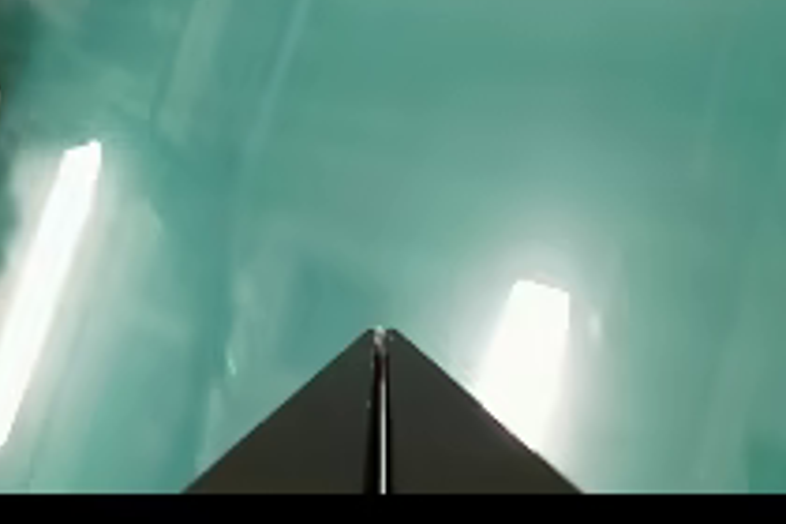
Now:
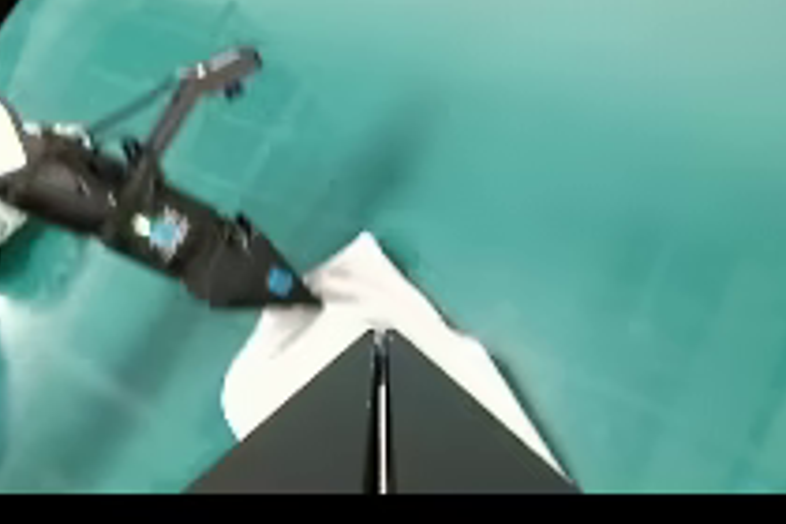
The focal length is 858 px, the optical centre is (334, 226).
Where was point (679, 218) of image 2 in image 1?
[655, 45]
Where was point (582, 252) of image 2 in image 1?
[543, 112]
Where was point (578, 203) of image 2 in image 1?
[530, 53]
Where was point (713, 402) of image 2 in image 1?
[725, 267]
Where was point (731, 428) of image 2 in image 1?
[752, 296]
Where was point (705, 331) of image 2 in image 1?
[705, 180]
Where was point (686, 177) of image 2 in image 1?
out of view
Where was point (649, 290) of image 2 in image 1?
[629, 142]
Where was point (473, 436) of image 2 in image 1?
on the gripper
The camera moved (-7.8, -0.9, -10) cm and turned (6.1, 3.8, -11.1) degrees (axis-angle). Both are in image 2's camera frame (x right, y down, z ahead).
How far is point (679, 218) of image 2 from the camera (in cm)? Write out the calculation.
In image 1: (655, 45)
Lens distortion: small
Without the rotation = (655, 45) rotated by (-6.1, -3.8, 11.1) degrees = (607, 198)
Shift in x = 607 - 679 = -72 px
Pixels from centre = 607 - 334 = 273 px
Depth = (focal length * move right - pixels from centre * move ahead) / shift = (858 * (-7.8) - 273 * (-10)) / (-72) = (-6692.4 - (-2730)) / (-72) = -3962.4 / (-72) = 55.0 cm
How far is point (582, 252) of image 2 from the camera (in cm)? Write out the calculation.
In image 1: (543, 112)
Lens distortion: small
Without the rotation = (543, 112) rotated by (-6.1, -3.8, 11.1) degrees = (492, 240)
Shift in x = 492 - 582 = -90 px
Pixels from centre = 492 - 334 = 158 px
Depth = (focal length * move right - pixels from centre * move ahead) / shift = (858 * (-7.8) - 158 * (-10)) / (-90) = (-6692.4 - (-1580)) / (-90) = -5112.4 / (-90) = 56.8 cm
